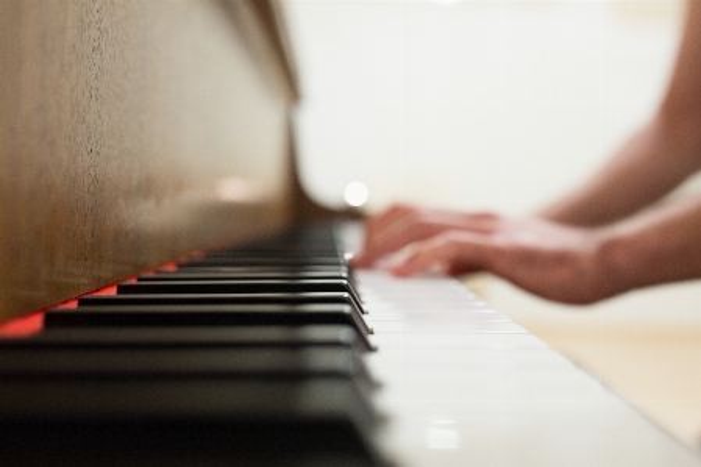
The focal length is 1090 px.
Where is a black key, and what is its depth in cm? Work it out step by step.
Position in the image: (206, 314)
Opposite edges: (44, 317), (366, 324)
Span in the image = √((366 − 44)² + (324 − 317)²) = 322 px
Real span ≈ 9.3 cm
Depth = focal length × real span ÷ span in the image = 1090 × 9.3 ÷ 322 = 31.5 cm
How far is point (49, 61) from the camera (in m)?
0.317
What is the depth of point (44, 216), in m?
0.317
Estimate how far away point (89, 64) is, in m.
0.339
